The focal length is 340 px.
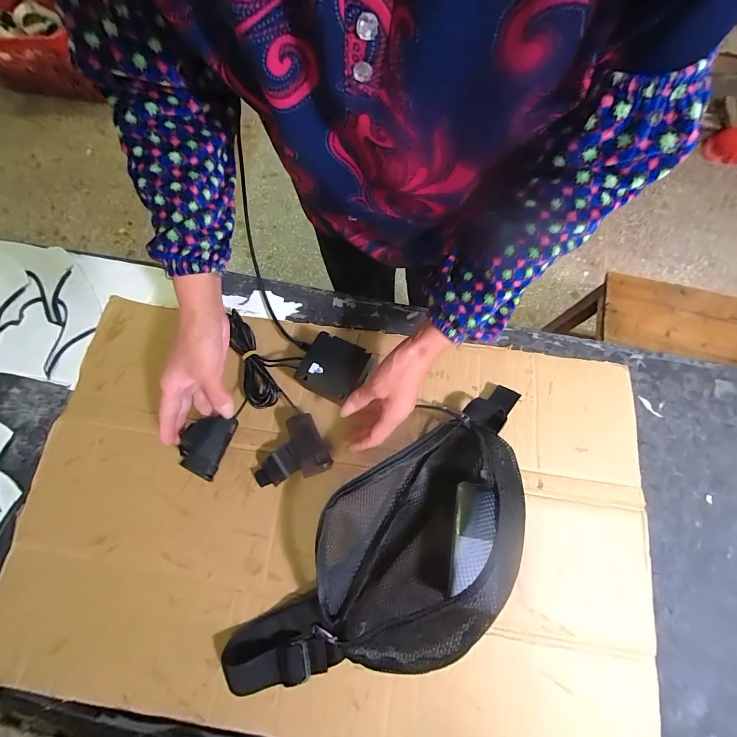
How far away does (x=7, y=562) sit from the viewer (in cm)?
43.0

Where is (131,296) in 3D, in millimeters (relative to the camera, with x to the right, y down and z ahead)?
(-369, -113, 537)

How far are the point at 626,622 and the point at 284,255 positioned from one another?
147.5 cm

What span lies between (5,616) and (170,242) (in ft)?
1.609

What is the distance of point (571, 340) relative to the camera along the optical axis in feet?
1.685

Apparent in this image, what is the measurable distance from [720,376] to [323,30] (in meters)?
0.649

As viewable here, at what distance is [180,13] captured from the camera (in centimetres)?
20.4

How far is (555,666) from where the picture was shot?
0.381 meters

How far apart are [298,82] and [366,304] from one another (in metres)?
0.321

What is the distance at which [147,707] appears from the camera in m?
0.380

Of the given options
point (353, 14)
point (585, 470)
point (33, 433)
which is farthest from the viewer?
point (33, 433)

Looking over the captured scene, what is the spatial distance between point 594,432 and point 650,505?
0.109 m

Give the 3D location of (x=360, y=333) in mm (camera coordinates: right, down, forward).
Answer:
(-12, -52, 504)

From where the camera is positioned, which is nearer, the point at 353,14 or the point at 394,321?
the point at 353,14

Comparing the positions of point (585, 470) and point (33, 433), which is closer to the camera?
point (585, 470)

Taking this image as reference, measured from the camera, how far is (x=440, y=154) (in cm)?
25.5

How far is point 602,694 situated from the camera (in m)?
0.372

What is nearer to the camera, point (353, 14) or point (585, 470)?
point (353, 14)

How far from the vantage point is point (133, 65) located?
0.253 meters

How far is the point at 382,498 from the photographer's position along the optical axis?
43.0 centimetres

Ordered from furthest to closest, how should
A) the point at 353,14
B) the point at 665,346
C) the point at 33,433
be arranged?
the point at 665,346, the point at 33,433, the point at 353,14

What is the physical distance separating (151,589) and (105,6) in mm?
538

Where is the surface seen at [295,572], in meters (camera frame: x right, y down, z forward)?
(-0.088, 0.246, 0.417)
